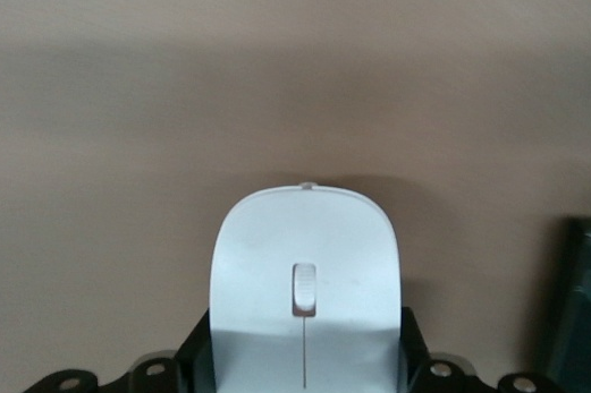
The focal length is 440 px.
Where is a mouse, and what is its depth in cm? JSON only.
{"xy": [306, 284], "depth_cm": 12.9}
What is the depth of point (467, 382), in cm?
11.3
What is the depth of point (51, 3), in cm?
14.3
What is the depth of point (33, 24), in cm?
14.6
